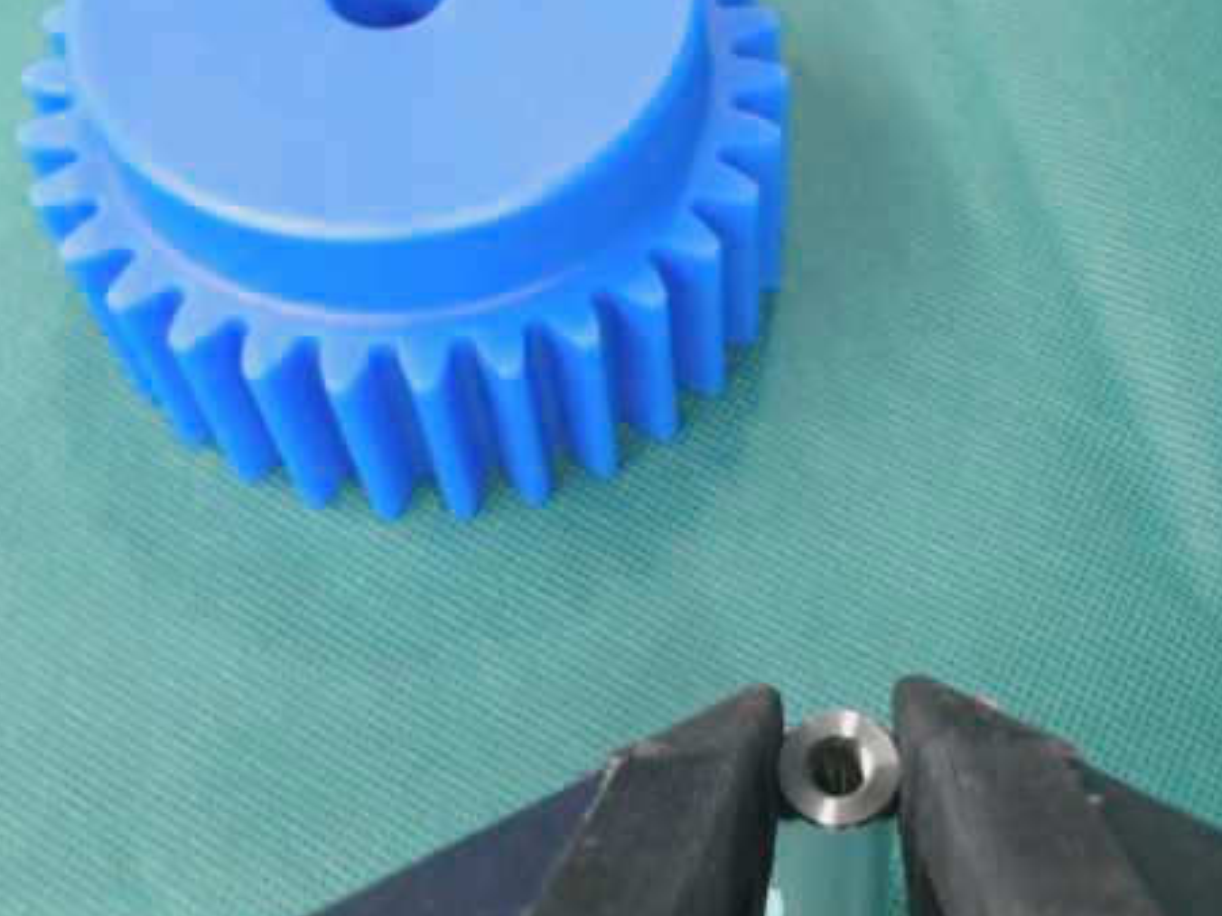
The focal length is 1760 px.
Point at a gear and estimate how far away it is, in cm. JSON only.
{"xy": [396, 239], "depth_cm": 18.1}
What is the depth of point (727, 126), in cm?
20.3
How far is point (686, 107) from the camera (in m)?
0.196
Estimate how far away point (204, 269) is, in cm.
19.1
